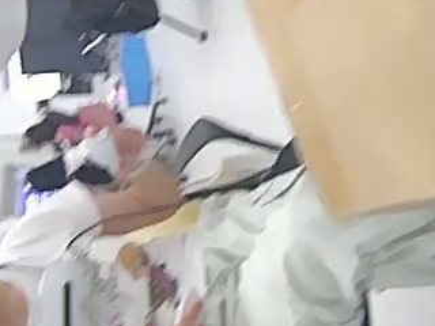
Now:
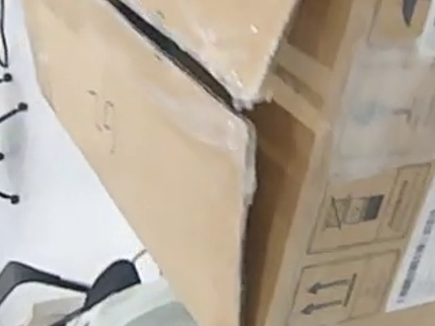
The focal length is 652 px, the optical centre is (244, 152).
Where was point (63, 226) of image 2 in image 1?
[250, 67]
